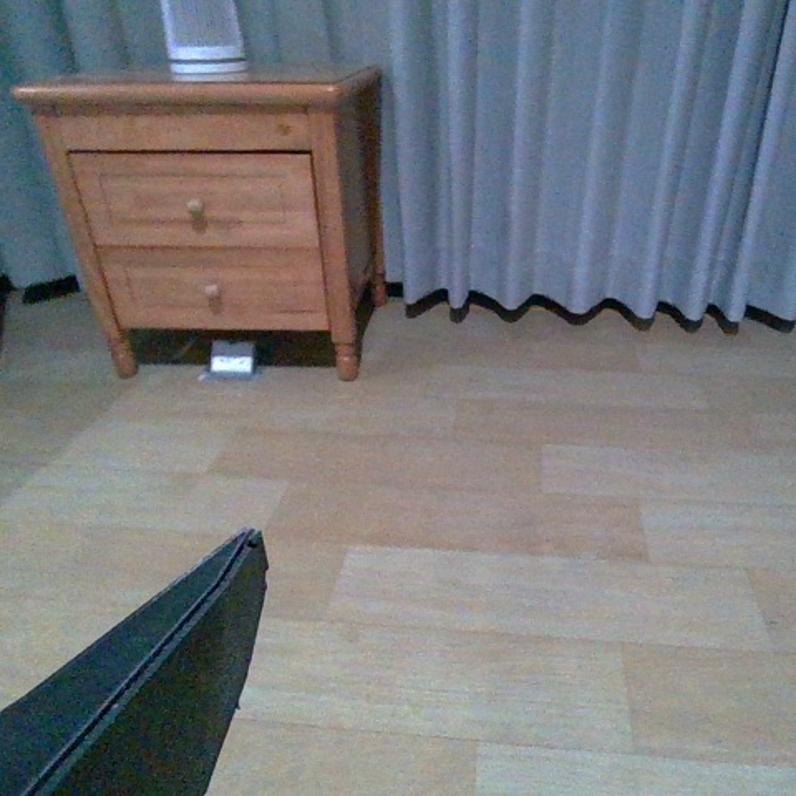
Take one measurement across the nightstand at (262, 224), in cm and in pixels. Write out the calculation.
True size ≈ 54.6 cm
Opposite edges: (70, 229), (380, 221)
Size in pixels = √((380 - 70)² + (229 - 221)²) = 310 px
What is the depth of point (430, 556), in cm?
86.8
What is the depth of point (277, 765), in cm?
61.9
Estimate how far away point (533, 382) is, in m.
1.27
